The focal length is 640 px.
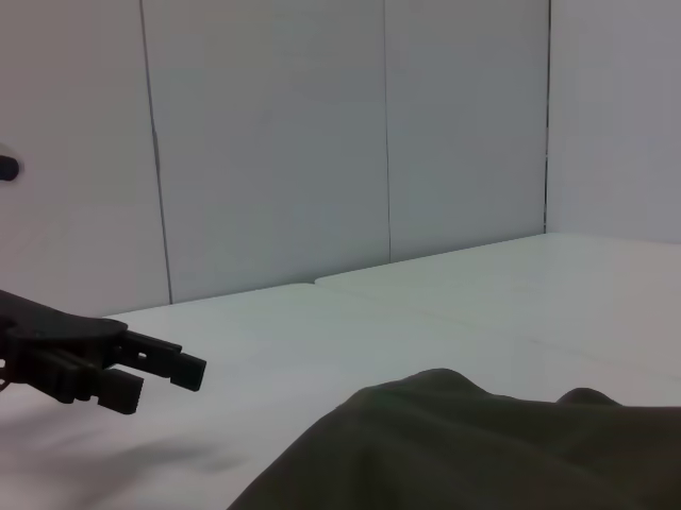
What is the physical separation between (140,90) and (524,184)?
2.514 feet

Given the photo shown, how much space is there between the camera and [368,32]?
1022 mm

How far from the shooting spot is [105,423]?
19.65 inches

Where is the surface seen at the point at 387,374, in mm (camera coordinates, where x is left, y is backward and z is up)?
(-37, -571, -104)

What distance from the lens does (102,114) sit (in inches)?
31.63

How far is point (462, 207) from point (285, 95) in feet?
1.382

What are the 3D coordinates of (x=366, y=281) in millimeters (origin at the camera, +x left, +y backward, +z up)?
(-30, -969, -36)

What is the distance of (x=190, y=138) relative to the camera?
0.873 metres

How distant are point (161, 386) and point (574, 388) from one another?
1.150 ft

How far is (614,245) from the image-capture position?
3.778 ft

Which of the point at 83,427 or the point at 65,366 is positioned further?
the point at 83,427

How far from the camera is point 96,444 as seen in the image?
1.516ft

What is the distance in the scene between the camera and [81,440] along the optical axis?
47.2 centimetres

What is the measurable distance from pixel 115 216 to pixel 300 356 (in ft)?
1.148

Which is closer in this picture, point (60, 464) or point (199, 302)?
point (60, 464)

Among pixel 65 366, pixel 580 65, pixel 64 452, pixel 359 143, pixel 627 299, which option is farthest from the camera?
pixel 580 65

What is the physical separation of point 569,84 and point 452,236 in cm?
37.1

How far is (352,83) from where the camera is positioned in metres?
1.017

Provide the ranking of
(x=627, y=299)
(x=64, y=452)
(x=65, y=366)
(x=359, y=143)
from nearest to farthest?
(x=65, y=366), (x=64, y=452), (x=627, y=299), (x=359, y=143)

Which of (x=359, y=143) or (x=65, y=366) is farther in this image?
(x=359, y=143)

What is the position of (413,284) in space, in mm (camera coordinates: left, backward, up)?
(-97, -937, -39)

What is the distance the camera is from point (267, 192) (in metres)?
0.954

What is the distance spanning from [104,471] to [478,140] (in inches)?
37.13
